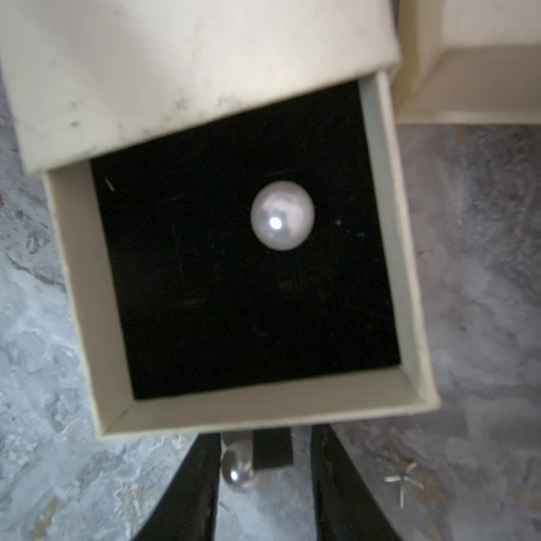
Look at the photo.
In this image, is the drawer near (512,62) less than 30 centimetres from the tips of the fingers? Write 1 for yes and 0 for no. 1
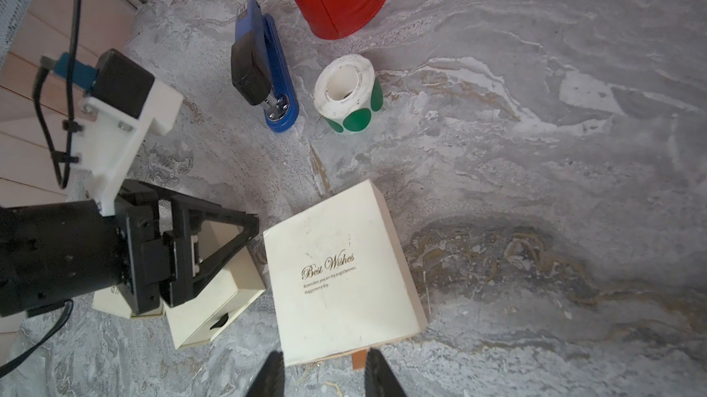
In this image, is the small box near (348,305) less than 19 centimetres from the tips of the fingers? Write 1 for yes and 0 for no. 1
